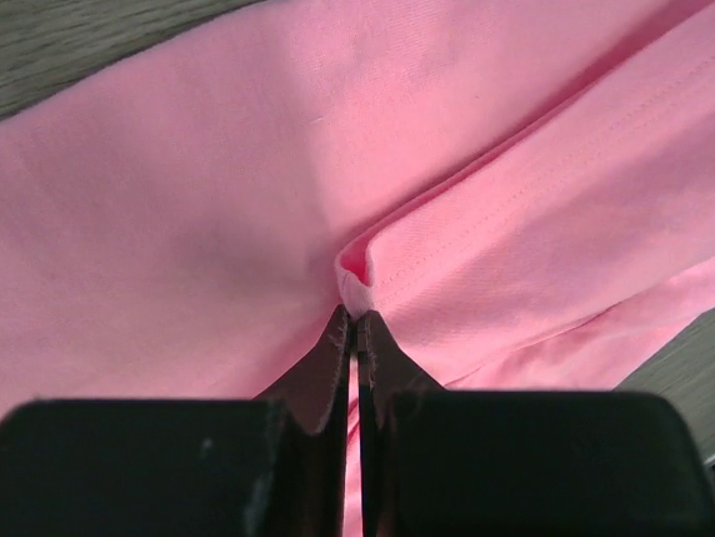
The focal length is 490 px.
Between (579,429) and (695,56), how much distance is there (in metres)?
0.17

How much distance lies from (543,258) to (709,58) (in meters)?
0.08

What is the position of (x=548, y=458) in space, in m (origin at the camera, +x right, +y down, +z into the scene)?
(0.012, 0.012, 0.032)

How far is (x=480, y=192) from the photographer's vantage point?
153mm

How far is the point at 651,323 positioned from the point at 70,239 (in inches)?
8.85

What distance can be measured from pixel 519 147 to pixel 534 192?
1.8 cm

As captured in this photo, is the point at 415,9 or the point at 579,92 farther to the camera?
the point at 579,92

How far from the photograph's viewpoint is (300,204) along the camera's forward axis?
0.453 feet

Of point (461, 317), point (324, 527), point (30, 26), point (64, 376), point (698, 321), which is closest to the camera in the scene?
point (324, 527)

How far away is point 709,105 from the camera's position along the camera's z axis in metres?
0.16

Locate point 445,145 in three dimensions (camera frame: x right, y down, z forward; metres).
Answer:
(0.026, -0.036, 0.144)

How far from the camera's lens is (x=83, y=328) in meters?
0.14

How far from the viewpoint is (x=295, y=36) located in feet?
0.39

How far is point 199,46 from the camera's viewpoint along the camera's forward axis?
0.12 meters

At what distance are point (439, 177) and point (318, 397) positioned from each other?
91 mm

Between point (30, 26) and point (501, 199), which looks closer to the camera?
point (30, 26)

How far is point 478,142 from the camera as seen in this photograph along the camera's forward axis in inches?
5.82

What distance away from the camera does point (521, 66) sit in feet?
0.46

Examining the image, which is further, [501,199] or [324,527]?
[501,199]

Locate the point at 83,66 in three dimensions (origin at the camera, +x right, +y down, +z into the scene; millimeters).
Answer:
(-64, -47, 115)

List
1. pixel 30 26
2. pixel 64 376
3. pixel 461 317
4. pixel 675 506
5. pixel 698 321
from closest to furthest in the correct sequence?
pixel 675 506 < pixel 30 26 < pixel 64 376 < pixel 461 317 < pixel 698 321

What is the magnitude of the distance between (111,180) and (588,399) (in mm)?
120

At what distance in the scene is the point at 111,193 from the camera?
4.83 inches
